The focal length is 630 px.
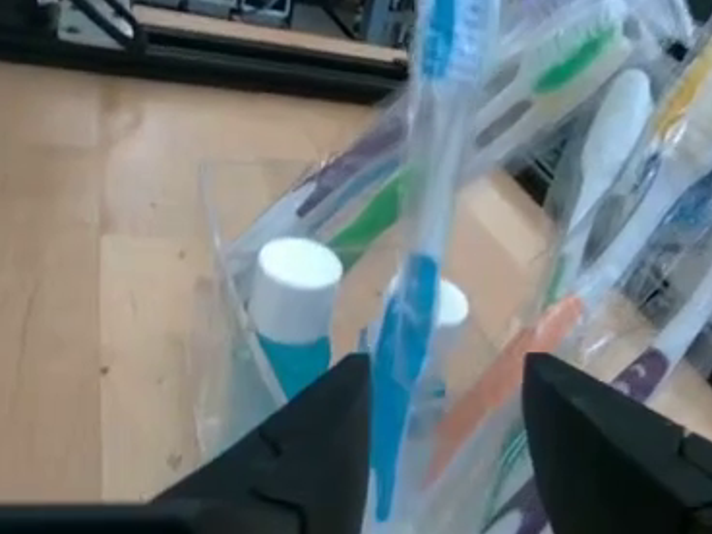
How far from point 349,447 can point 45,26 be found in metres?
0.470

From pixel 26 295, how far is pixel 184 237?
82 mm

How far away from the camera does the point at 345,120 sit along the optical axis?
1.676 feet

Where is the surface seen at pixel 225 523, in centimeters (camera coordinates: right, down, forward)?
(-0.8, 1.6, 3.9)

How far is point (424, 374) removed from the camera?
0.431ft

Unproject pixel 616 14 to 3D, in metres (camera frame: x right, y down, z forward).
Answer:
(0.065, -0.063, 0.151)

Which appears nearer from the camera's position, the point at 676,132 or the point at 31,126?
the point at 676,132

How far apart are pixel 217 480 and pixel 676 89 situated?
0.123 m

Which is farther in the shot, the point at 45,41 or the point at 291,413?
the point at 45,41

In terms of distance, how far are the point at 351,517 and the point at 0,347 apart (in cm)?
20.5

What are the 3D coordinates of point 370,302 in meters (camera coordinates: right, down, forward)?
(0.008, 0.018, 0.315)

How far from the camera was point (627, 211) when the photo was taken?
14.0 centimetres

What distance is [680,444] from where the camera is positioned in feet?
0.225

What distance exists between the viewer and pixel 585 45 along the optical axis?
0.154 m

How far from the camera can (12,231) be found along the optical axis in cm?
29.7

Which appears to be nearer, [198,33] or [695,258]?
[695,258]

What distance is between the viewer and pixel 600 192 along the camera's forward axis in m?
0.151

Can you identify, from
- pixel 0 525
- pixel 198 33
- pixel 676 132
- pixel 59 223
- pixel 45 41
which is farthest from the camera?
pixel 198 33

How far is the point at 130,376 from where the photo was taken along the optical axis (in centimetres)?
24.2

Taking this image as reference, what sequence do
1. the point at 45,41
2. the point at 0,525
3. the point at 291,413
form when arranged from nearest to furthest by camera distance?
the point at 0,525 < the point at 291,413 < the point at 45,41

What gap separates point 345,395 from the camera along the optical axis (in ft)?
0.280

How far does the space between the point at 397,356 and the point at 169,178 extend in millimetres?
276

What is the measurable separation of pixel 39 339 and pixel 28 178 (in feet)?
0.413
